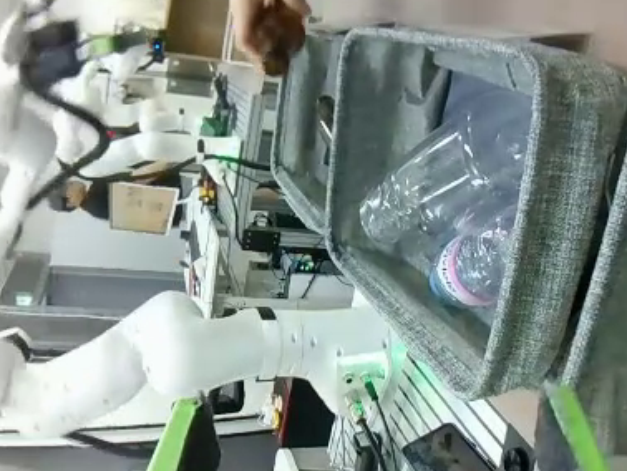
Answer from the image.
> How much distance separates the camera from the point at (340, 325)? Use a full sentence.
From where the picture was taken, the point at (340, 325) is about 95.3 cm away.
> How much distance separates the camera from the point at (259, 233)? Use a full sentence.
From where the picture was taken, the point at (259, 233) is about 240.0 cm away.
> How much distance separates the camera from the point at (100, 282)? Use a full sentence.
From where the picture was taken, the point at (100, 282) is about 566.2 cm away.
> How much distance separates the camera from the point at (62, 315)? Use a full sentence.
From where the picture was taken, the point at (62, 315) is about 493.2 cm away.
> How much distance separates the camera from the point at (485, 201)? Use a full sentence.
From where the picture was taken, the point at (485, 201) is about 41.6 cm away.
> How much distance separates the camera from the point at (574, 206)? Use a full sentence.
From where the picture was taken, the point at (574, 206) is about 30.9 cm away.
